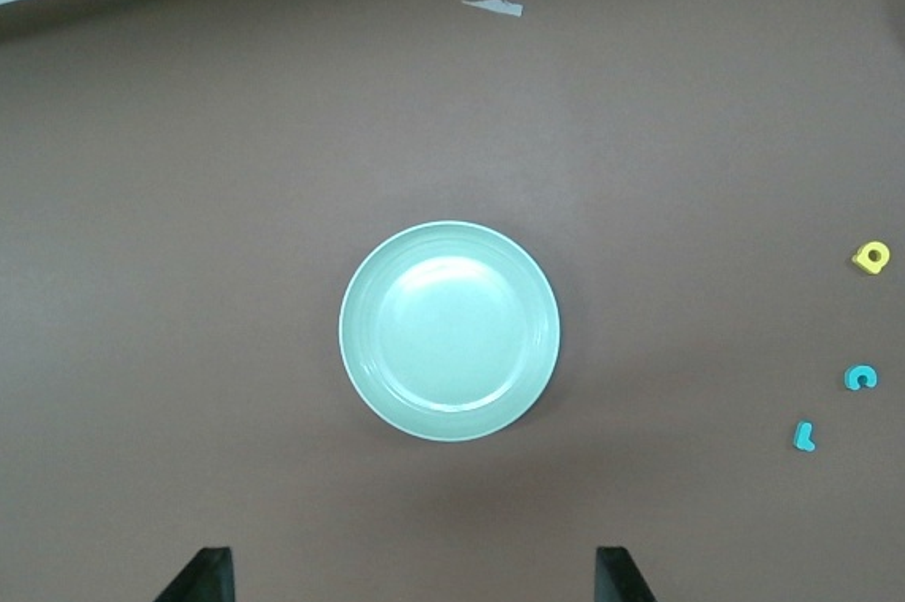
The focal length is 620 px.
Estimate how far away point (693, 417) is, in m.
0.56
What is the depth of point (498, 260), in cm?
55.6
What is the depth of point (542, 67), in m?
0.55
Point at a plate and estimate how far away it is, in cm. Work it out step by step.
Pixel: (447, 328)
Edges: (339, 331), (558, 331)
Apparent size = 558 - 339 = 219 px
True size ~ 19.7 cm
Distance = focal length * true size / apparent size = 620 * 19.7 / 219 = 55.8 cm
